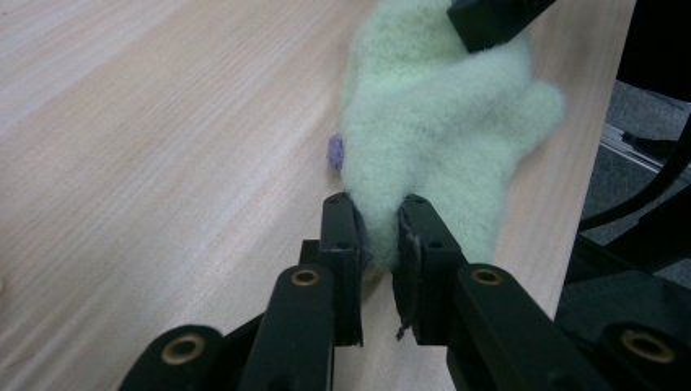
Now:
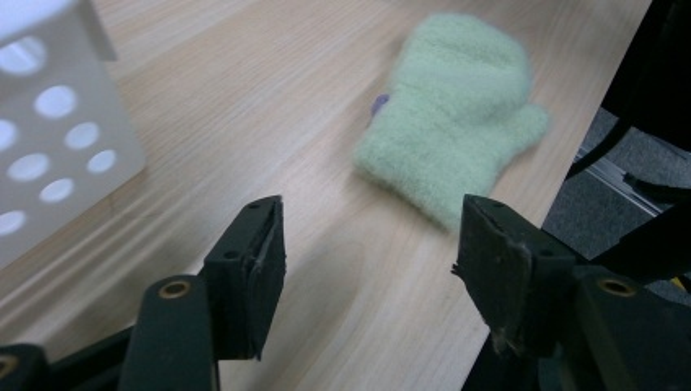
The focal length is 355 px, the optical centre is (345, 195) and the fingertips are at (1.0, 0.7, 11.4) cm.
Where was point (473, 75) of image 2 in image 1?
[454, 67]
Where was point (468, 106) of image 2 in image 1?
[456, 113]
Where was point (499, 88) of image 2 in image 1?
[494, 74]
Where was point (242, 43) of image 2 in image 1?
[144, 80]
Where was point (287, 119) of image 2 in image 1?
[212, 178]
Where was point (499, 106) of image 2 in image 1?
[497, 99]
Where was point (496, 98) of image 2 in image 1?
[491, 90]
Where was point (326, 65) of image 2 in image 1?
[261, 94]
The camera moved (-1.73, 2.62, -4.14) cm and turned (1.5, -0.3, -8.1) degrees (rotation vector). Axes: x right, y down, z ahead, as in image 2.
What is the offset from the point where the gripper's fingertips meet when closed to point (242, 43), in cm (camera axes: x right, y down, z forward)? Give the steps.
In image 1: (144, 80)
Lens distortion: small
Without the rotation = (144, 80) rotated by (-1.5, 0.3, 8.1) degrees = (166, 64)
Parallax in x = 166 − 242 = -76 px
Pixels from centre = 166 − 345 = -179 px
Depth = (focal length × move right − pixels from centre × move ahead) ÷ parallax = (355 × (-1.73) − (-179) × (-4.14)) ÷ (-76) = (-614.15 − 741.06) ÷ (-76) = -1355.21 ÷ (-76) = 17.8 cm
Right of the camera ≈ -5.3 cm
Down from the camera ≈ -7.8 cm
Offset = (right, down, depth) − fingertips = (-5.3, -7.8, 17.8) − (1.0, 0.7, 11.4) = (-6.3, -8.5, 6.4) cm
Would the fingertips close on that exact spot? no
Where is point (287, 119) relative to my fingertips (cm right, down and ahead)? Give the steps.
In image 1: (212, 178)
Lens distortion: small
Without the rotation = (212, 178) rotated by (-1.5, 0.3, 8.1) degrees = (217, 169)
Parallax in x = 217 − 287 = -70 px
Pixels from centre = 217 − 345 = -128 px
Depth = (focal length × move right − pixels from centre × move ahead) ÷ parallax = (355 × (-1.73) − (-128) × (-4.14)) ÷ (-70) = (-614.15 − 529.92) ÷ (-70) = -1144.07 ÷ (-70) = 16.3 cm
Right of the camera = (x − centre x) × depth ÷ focal length = (287 − 345) × 16.3 ÷ 355 = -2.7 cm
Down from the camera = (y − centre y) × depth ÷ focal length = (119 − 195) × 16.3 ÷ 355 = -3.5 cm
Offset = (right, down, depth) − fingertips = (-2.7, -3.5, 16.3) − (1.0, 0.7, 11.4) = (-3.7, -4.2, 4.9) cm
Would the fingertips close on that exact spot? no
